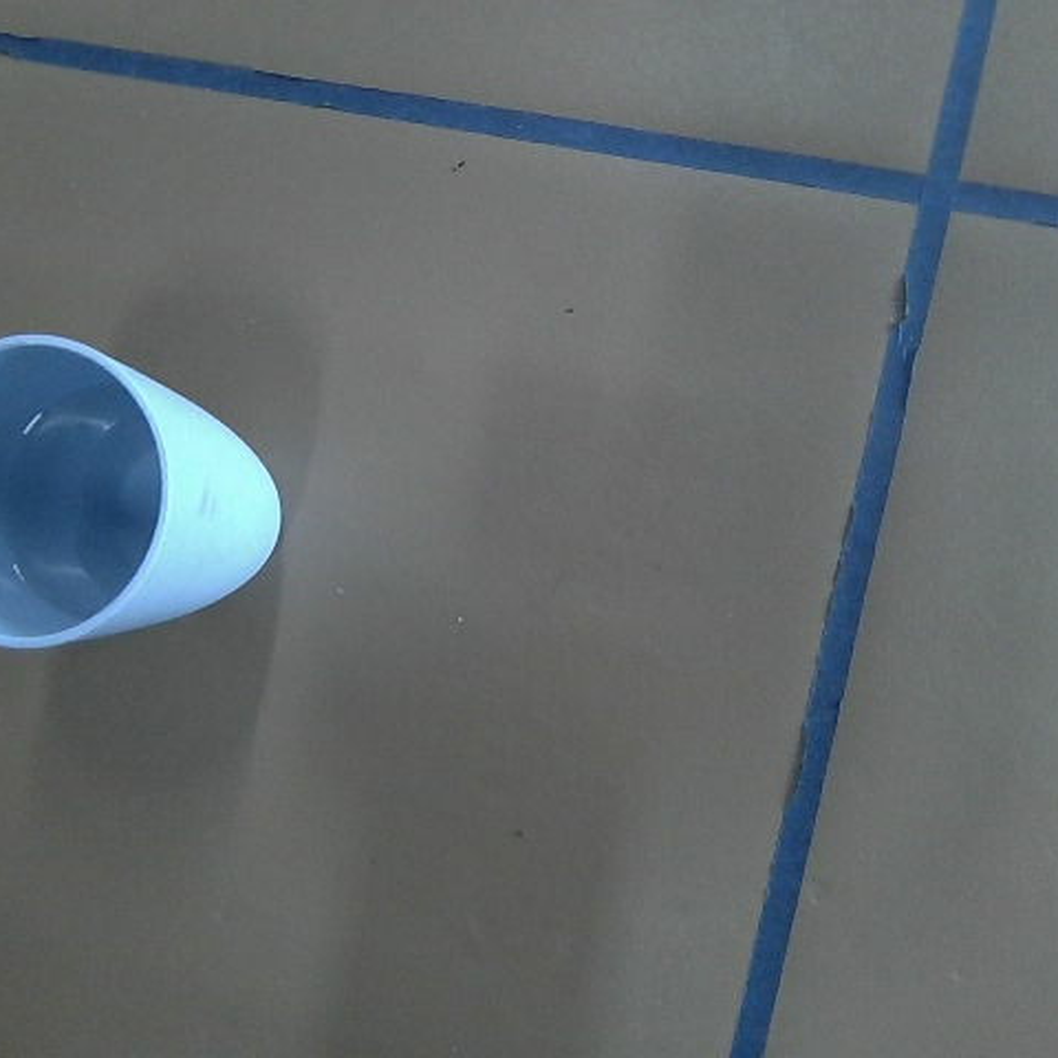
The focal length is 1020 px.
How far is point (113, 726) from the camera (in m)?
0.360
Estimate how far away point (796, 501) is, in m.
0.331
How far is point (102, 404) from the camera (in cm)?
31.1
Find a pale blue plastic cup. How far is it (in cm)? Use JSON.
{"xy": [71, 505], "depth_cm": 32.8}
